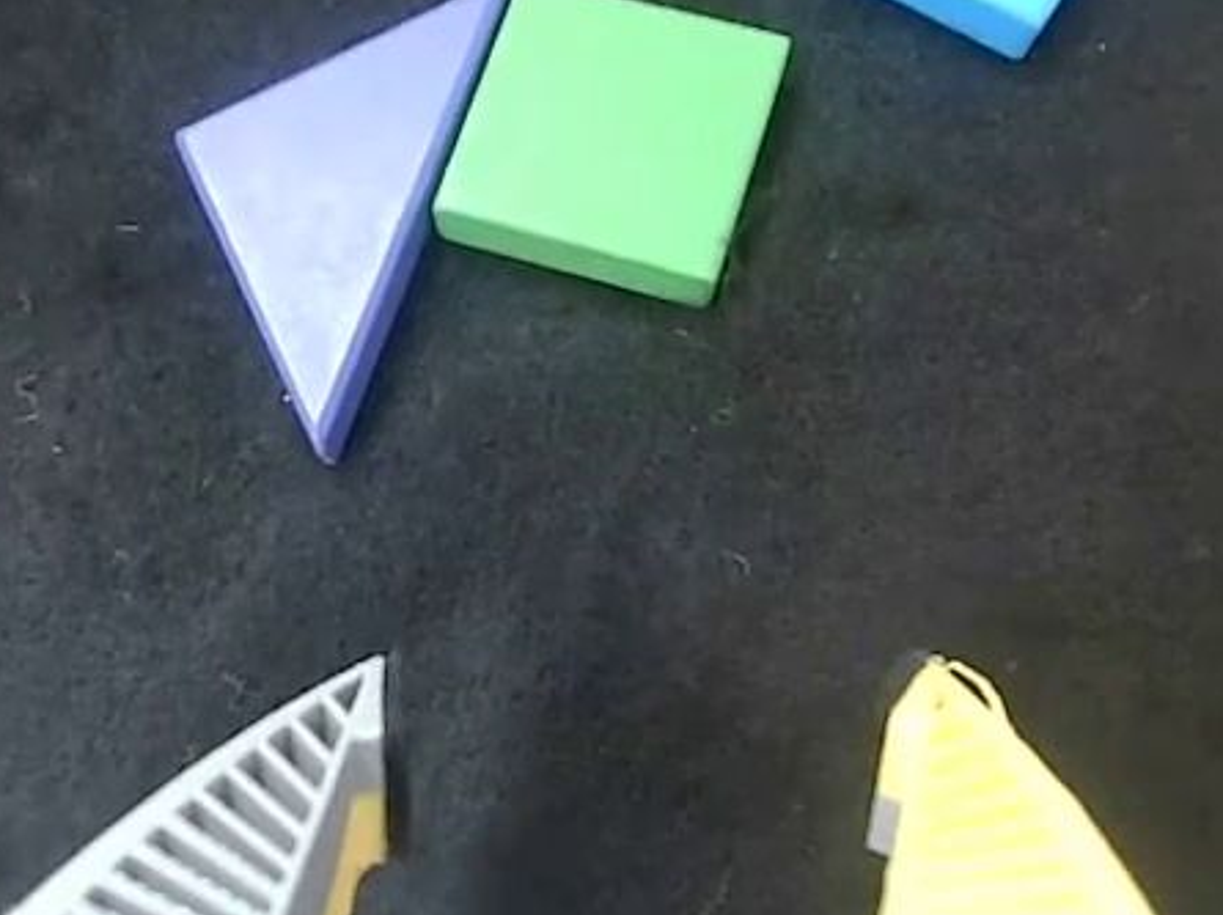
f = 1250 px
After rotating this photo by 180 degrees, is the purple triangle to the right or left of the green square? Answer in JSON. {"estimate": "right"}
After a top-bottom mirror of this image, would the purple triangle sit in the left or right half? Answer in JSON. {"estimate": "left"}
